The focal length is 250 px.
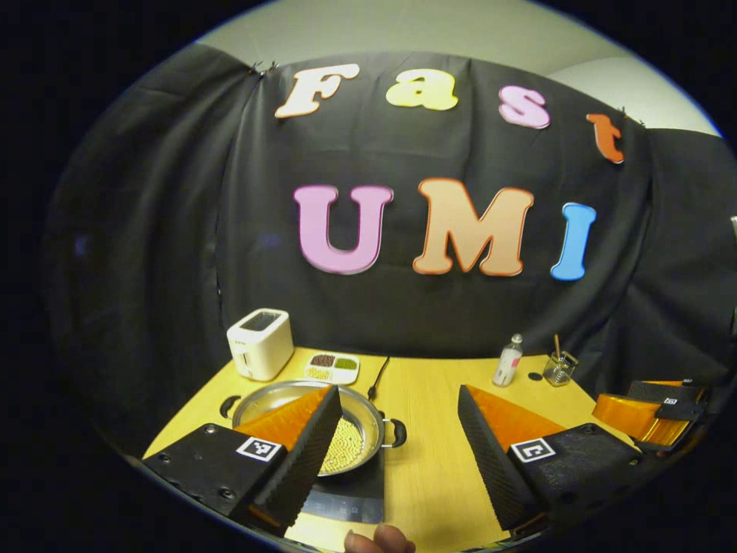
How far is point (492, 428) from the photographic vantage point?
0.078 meters

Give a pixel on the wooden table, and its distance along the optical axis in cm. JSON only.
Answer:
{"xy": [431, 430], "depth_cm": 43.7}

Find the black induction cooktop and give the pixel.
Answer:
(351, 495)

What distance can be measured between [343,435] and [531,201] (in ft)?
2.745

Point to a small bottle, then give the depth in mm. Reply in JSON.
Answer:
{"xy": [508, 359], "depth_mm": 552}

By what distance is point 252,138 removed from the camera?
2.301 ft

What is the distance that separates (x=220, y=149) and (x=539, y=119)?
116.5 cm

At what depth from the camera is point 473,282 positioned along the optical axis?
26.93 inches

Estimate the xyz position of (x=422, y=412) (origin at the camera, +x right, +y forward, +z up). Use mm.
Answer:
(121, 505, -376)

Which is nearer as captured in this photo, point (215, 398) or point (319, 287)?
point (215, 398)

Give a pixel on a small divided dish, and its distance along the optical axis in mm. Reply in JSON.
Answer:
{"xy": [332, 368], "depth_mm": 680}

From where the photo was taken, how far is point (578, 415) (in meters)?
0.358

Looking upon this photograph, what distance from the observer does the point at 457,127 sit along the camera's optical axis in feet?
1.905

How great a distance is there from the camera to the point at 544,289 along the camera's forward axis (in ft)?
2.120

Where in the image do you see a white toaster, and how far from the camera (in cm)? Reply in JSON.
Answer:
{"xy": [259, 343], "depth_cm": 56.1}

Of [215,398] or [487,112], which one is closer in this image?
[215,398]

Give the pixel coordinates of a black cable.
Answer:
(378,376)

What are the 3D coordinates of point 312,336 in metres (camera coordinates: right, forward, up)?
(-0.202, 0.824, -0.234)

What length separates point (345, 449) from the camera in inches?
13.34

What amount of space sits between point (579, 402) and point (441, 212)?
30.11 inches

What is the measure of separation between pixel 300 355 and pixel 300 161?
71.4 centimetres

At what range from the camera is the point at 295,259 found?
77.2 centimetres
